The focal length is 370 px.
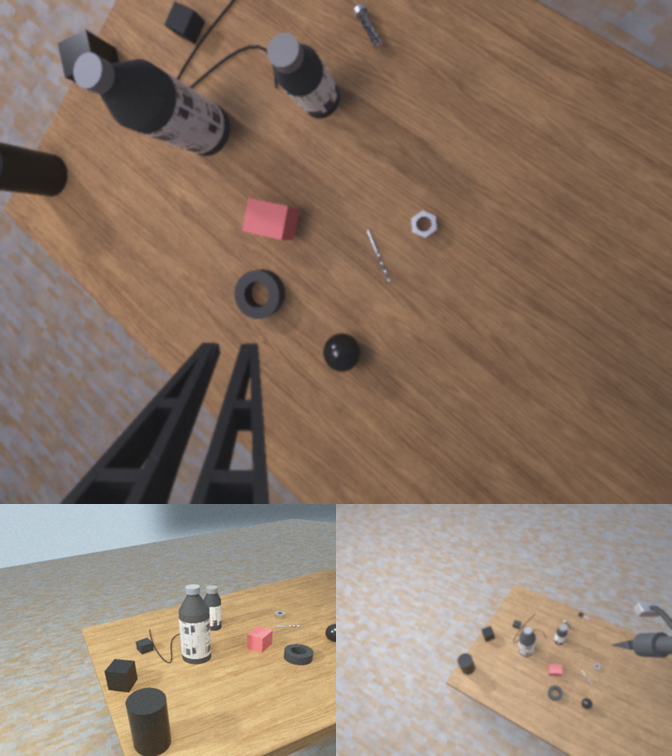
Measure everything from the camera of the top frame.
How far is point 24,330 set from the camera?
137.6 cm

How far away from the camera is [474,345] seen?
40.5 cm

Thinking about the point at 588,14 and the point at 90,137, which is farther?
the point at 588,14

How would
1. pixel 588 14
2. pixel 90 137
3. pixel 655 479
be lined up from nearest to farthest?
1. pixel 655 479
2. pixel 90 137
3. pixel 588 14

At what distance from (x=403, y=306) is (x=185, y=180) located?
12.77 inches

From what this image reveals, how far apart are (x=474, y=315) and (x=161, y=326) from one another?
0.402 metres

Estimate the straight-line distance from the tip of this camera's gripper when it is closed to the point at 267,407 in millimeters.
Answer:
393

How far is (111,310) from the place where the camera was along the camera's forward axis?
0.528m

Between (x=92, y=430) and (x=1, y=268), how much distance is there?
69.9 centimetres

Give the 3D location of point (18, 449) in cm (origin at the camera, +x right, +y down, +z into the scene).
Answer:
(-119.1, 74.2, 139.8)

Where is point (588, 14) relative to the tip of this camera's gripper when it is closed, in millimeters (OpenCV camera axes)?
(639, -602, 774)

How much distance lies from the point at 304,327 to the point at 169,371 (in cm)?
20.5

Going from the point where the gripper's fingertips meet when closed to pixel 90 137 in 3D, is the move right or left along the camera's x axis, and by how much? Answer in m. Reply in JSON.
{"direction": "left", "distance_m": 0.317}

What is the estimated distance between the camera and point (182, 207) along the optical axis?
49.4 cm

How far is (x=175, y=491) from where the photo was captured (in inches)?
48.26

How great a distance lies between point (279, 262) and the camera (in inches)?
18.15

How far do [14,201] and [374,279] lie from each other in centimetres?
56.6

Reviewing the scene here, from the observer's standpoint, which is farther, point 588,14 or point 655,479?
point 588,14

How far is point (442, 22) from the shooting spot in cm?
40.5

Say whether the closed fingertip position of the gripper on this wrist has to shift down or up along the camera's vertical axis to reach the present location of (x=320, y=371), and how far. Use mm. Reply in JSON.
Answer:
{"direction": "down", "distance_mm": 113}

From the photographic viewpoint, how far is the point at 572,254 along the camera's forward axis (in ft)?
1.244

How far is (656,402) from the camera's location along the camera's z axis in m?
0.364

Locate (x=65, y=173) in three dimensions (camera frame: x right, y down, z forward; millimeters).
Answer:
(-391, -115, 537)

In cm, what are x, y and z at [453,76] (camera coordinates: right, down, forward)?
(12.8, -19.0, 40.4)

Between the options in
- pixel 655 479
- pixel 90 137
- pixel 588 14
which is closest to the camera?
pixel 655 479

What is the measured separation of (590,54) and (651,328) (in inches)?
10.91
